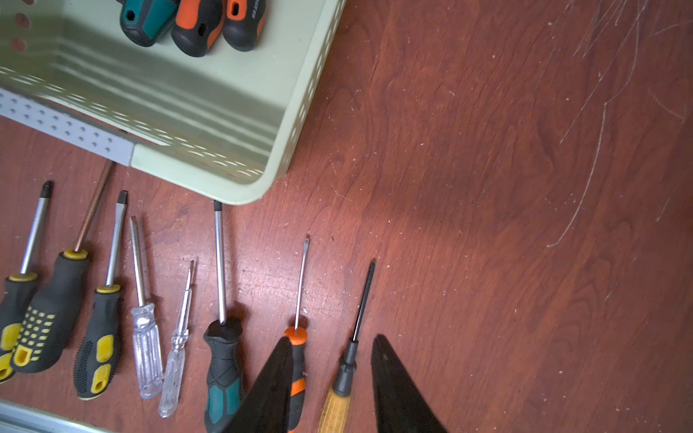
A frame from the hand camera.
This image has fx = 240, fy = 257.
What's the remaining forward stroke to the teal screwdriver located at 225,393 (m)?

0.049

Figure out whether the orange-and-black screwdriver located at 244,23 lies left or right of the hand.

left

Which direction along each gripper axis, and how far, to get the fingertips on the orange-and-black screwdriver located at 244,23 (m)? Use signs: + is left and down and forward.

(+0.062, -0.121, +0.131)

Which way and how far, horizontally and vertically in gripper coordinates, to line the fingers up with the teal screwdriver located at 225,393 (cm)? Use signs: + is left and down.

(+8.9, +11.6)

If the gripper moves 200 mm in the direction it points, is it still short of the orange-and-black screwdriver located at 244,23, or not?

No

